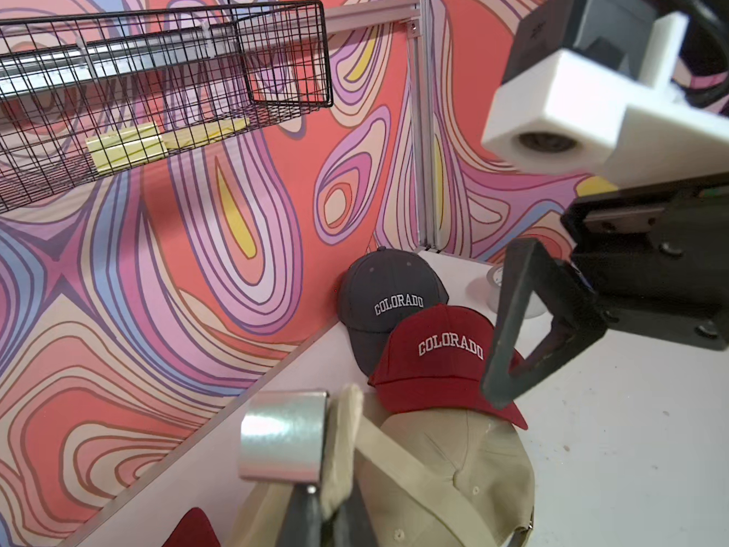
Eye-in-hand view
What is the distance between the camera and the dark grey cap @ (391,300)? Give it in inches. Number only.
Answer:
23.5
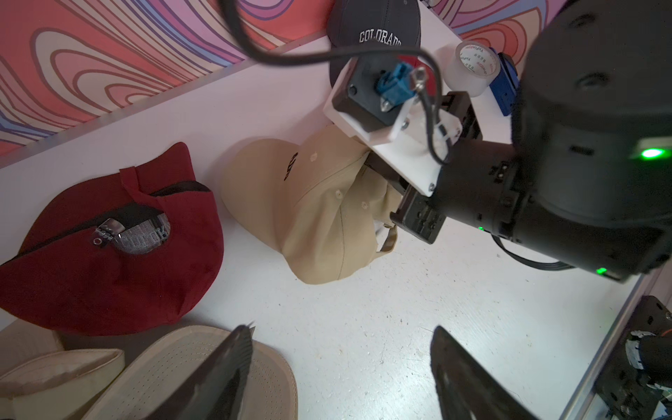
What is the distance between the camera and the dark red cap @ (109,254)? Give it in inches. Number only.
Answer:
10.3
